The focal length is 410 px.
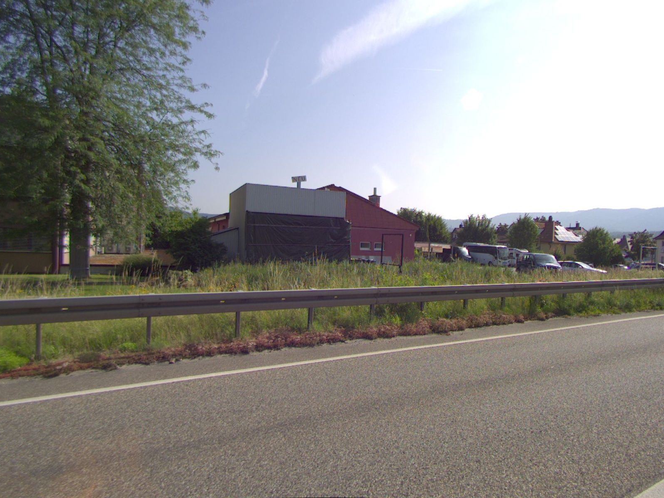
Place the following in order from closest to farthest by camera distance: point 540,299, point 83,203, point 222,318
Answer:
point 222,318
point 540,299
point 83,203

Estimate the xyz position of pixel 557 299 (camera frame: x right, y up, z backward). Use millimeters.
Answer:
(6143, -1307, -11160)

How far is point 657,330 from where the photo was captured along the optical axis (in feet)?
27.2

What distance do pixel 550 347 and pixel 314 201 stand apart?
60.7 feet

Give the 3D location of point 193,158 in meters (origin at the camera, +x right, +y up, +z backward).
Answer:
(-7.38, 4.64, -21.76)

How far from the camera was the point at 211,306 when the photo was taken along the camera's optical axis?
5.98 meters

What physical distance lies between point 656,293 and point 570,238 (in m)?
70.8

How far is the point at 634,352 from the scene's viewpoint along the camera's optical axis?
257 inches

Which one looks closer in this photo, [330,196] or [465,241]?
[330,196]

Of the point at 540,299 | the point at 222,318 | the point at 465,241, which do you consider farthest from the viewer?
the point at 465,241

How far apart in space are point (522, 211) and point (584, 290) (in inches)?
2398

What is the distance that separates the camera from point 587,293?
1187 cm

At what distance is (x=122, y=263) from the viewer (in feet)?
86.8

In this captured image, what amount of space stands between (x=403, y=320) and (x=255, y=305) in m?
3.18

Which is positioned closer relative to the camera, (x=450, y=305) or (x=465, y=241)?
(x=450, y=305)

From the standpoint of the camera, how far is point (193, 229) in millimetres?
24082

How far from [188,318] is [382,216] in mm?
26882

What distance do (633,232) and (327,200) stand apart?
70.7 metres

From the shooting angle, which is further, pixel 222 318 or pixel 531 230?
pixel 531 230

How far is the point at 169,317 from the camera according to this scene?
22.0ft

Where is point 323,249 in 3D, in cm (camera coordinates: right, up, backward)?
(-51, -2, -2448)

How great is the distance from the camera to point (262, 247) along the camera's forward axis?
75.5ft

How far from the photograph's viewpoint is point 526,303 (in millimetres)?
10325
